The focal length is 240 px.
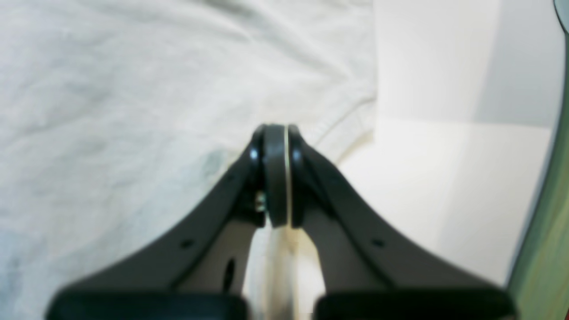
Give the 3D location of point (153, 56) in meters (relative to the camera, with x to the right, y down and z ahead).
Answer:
(-0.075, -0.059, 0.138)

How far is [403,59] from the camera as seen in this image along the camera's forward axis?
0.178m

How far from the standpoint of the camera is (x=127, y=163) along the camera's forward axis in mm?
136

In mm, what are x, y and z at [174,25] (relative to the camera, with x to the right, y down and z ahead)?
(-63, -77, 138)

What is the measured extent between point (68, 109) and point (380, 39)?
0.196 metres

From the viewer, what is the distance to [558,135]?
0.231 meters

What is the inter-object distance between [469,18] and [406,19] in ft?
0.214

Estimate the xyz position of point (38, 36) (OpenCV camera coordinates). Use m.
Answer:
(-0.124, -0.062, 0.120)

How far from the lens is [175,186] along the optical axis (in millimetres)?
139

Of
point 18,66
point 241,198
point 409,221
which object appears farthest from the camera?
point 409,221

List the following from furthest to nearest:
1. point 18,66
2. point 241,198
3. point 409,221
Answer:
point 409,221 > point 18,66 > point 241,198

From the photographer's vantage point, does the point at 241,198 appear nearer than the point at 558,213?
Yes

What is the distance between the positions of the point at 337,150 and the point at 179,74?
108 mm

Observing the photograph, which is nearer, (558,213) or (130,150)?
(130,150)

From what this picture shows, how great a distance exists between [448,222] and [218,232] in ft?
0.653

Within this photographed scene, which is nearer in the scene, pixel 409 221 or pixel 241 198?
pixel 241 198

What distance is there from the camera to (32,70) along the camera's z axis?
121mm

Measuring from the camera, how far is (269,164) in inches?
3.56

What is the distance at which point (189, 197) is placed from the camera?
5.49 inches

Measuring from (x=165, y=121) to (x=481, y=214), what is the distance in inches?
9.89

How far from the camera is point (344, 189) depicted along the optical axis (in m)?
0.079

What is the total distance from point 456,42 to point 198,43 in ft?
0.643

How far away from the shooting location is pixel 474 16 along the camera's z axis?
0.198 m
